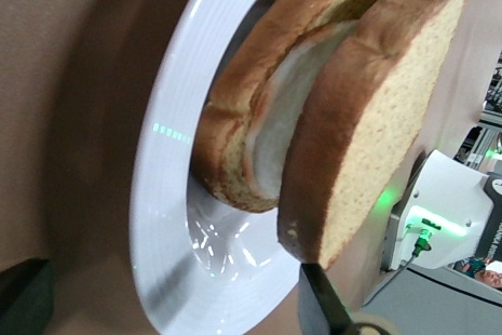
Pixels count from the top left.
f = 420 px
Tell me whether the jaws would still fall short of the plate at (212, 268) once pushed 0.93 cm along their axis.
yes
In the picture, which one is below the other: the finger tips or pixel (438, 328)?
pixel (438, 328)
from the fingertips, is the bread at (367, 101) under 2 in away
no
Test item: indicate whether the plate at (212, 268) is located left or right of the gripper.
right
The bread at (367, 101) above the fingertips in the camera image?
yes
